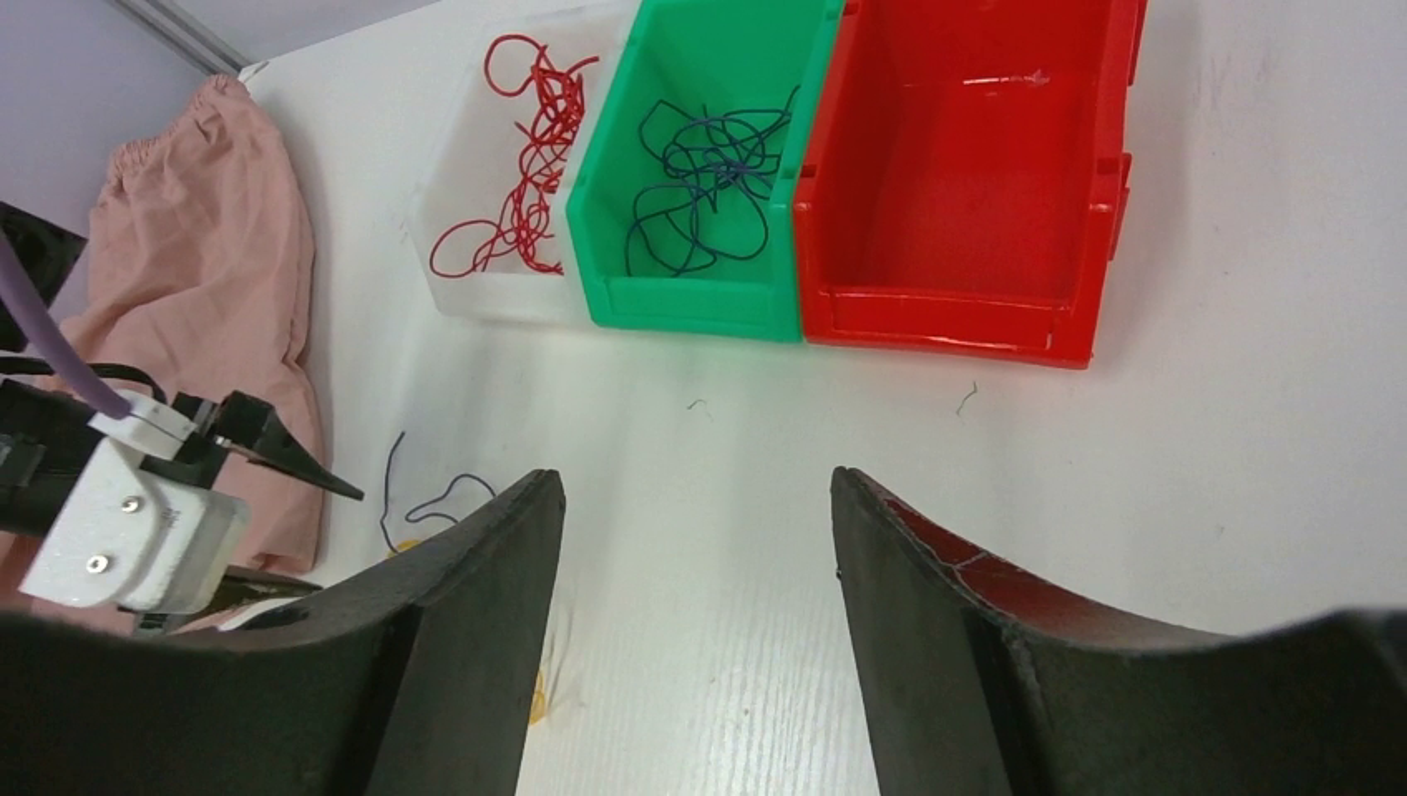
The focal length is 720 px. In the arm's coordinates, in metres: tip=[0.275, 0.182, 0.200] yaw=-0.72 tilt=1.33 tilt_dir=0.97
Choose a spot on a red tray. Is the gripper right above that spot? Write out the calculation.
Red tray: pixel (964, 169)
Spot straight below the gripper: (883, 601)
Gap right in the picture ≈ 0.064 m
Gap up in the picture ≈ 0.208 m
Picture right, in the arm's axes = (cos(yaw), sin(yaw)) = (cos(-0.72), sin(-0.72)) = (0.752, -0.659)
Picture up, in the arm's axes = (-sin(yaw), cos(yaw)) = (0.659, 0.752)
Move = gap right * picture right + gap up * picture up = 0.064 * (0.752, -0.659) + 0.208 * (0.659, 0.752) = (0.185, 0.114) m
Target = tip + move = (0.275, 0.182) + (0.185, 0.114) = (0.460, 0.296) m
Length of the move = sqrt(0.185^2 + 0.114^2) = 0.217 m
Lined up (within 0.02 m)? 0.217 >= 0.02, so no
